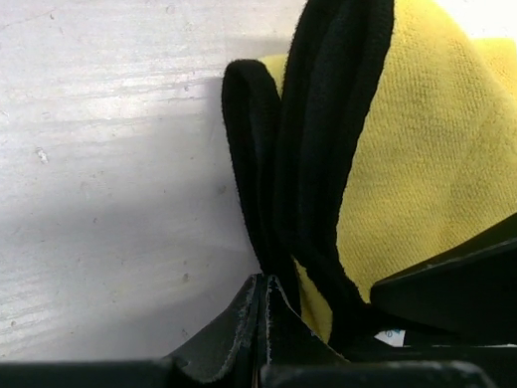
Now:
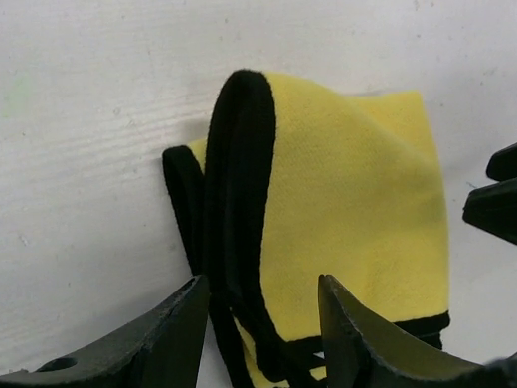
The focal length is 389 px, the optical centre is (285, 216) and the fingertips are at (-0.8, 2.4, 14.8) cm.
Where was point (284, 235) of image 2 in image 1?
[364, 187]
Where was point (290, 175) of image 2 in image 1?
[389, 106]
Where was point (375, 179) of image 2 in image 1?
[472, 131]
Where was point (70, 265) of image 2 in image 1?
[97, 196]
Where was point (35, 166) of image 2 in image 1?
[63, 63]
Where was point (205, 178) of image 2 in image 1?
[281, 101]
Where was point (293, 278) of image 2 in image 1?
[364, 243]
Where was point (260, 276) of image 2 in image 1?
[337, 237]
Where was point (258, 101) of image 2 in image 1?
out of view
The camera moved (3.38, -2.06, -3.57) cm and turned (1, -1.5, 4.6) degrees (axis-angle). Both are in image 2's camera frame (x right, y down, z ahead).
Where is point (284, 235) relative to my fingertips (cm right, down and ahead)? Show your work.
In image 1: (364, 187)
Lens distortion: small
With the camera's turn undone = (364, 187) rotated by (-1, 1.5, -4.6) degrees = (372, 187)
Shift in x = 372 − 284 = 88 px
Pixels from centre = 372 − 285 = 87 px
Depth = (focal length × move right − pixels from centre × move ahead) ÷ shift = (389 × 3.38 − 87 × (-3.57)) ÷ 88 = (1314.82 − (-310.59)) ÷ 88 = 1625.41 ÷ 88 = 18.5 cm
Right of the camera = (x − centre x) × depth ÷ focal length = (284 − 285) × 18.5 ÷ 389 = 0.0 cm
Down from the camera = (y − centre y) × depth ÷ focal length = (235 − 216) × 18.5 ÷ 389 = 0.9 cm
From the fingertips = (right, down, depth) − fingertips = (0.0, 0.9, 18.5) − (-0.8, 2.4, 14.8) = (0.8, -1.5, 3.7) cm
Between the fingers? no
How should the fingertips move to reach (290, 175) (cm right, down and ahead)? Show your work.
In image 1: (389, 106)
Lens distortion: small
With the camera's turn undone = (389, 106) rotated by (-1, 1.5, -4.6) degrees = (390, 104)
Shift in x = 390 − 290 = 100 px
Pixels from centre = 390 − 285 = 105 px
Depth = (focal length × move right − pixels from centre × move ahead) ÷ shift = (389 × 3.38 − 105 × (-3.57)) ÷ 100 = (1314.82 − (-374.85)) ÷ 100 = 1689.67 ÷ 100 = 16.9 cm
Right of the camera = (x − centre x) × depth ÷ focal length = (290 − 285) × 16.9 ÷ 389 = 0.2 cm
Down from the camera = (y − centre y) × depth ÷ focal length = (175 − 216) × 16.9 ÷ 389 = -1.8 cm
From the fingertips = (right, down, depth) − fingertips = (0.2, -1.8, 16.9) − (-0.8, 2.4, 14.8) = (1.0, -4.2, 2.1) cm
Between the fingers? no
